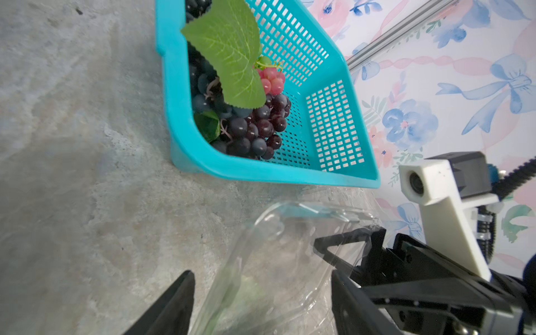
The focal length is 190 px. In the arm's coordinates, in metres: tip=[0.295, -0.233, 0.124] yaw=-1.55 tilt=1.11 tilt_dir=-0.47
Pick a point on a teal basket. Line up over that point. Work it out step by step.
Teal basket: at (324, 154)
Spot straight below the gripper: (180, 272)
Gap right in the image ≈ 0.240 m
Gap up in the image ≈ 0.193 m
Image right, in the arm's axes = (cos(yaw), sin(yaw)) = (cos(-1.55), sin(-1.55)) = (0.021, -1.000)
Image up, in the arm's axes = (-sin(yaw), cos(yaw)) = (1.000, 0.021)
Move = gap right × image right + gap up × image up = 0.240 × (0.021, -1.000) + 0.193 × (1.000, 0.021) = (0.198, -0.236) m
New position = tip + move = (0.295, -0.233) + (0.198, -0.236) = (0.493, -0.469) m
Distance to move = √(0.198² + (-0.236)²) = 0.308 m
Lined up to begin with (within 0.02 m)? 0.308 ≥ 0.02, so no
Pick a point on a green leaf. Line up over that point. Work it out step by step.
Green leaf: at (222, 34)
Spot straight below the gripper: (180, 272)
Gap right in the image ≈ -0.041 m (measured parallel to the ground, though from here the point appears right of the landing spot)
Gap up in the image ≈ 0.132 m
Image right, in the arm's axes = (cos(yaw), sin(yaw)) = (cos(-1.55), sin(-1.55)) = (0.021, -1.000)
Image up, in the arm's axes = (-sin(yaw), cos(yaw)) = (1.000, 0.021)
Move = gap right × image right + gap up × image up = -0.041 × (0.021, -1.000) + 0.132 × (1.000, 0.021) = (0.131, 0.044) m
New position = tip + move = (0.295, -0.233) + (0.131, 0.044) = (0.426, -0.189) m
Distance to move = √(0.131² + 0.044²) = 0.138 m
Lined up to begin with (within 0.02 m)? 0.138 ≥ 0.02, so no
